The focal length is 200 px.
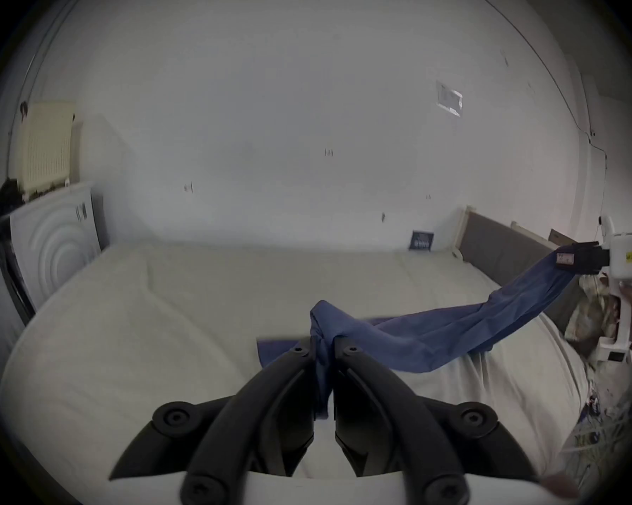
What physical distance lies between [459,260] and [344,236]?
2.378 feet

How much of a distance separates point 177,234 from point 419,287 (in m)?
1.158

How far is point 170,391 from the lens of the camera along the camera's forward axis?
0.248 metres

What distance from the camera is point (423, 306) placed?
595mm

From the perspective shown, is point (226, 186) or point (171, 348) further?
point (226, 186)

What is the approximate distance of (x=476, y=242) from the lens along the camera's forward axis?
0.941m

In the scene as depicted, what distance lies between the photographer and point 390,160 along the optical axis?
894 millimetres

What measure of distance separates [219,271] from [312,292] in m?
0.332

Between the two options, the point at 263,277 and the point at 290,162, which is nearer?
the point at 263,277

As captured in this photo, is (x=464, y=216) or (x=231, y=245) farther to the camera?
(x=464, y=216)

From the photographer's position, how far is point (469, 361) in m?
0.366

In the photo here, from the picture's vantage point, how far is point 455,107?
0.791 metres

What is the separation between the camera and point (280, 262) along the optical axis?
2.554 feet

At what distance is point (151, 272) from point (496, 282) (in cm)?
154.9

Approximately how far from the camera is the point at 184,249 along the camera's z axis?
760 mm

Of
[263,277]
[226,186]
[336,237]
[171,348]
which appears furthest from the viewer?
[336,237]

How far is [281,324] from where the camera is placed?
47.5 centimetres

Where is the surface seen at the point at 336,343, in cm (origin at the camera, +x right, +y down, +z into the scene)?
(1.1, 4.9, 10.0)

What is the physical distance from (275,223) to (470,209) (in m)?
1.172

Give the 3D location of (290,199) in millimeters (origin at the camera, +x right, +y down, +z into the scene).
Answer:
(-120, -245, 907)

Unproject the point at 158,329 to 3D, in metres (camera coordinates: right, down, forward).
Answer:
(-0.380, 0.186, 0.365)

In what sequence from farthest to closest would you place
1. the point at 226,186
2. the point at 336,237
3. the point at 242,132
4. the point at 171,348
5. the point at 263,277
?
1. the point at 336,237
2. the point at 226,186
3. the point at 242,132
4. the point at 263,277
5. the point at 171,348

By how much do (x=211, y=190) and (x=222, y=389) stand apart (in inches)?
32.59
